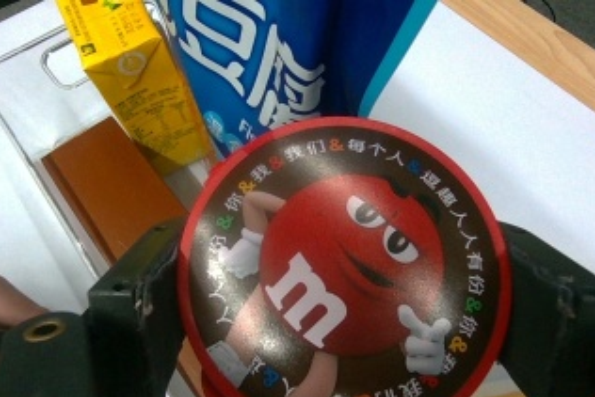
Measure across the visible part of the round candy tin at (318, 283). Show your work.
Physical size ≈ 6.6 cm
Opposite edges: (179, 283), (509, 283)
Apparent size = 509 − 179 = 330 px
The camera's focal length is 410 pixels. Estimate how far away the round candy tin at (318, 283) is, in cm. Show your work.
Distance from the camera = focal length × physical size ÷ apparent size = 410 × 6.6 ÷ 330 = 8.2 cm
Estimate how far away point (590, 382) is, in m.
0.070
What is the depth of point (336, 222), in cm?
8.4
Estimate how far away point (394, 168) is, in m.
0.085
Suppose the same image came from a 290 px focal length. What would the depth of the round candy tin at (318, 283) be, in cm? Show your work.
Distance from the camera = focal length × physical size ÷ apparent size = 290 × 6.6 ÷ 330 = 5.8 cm
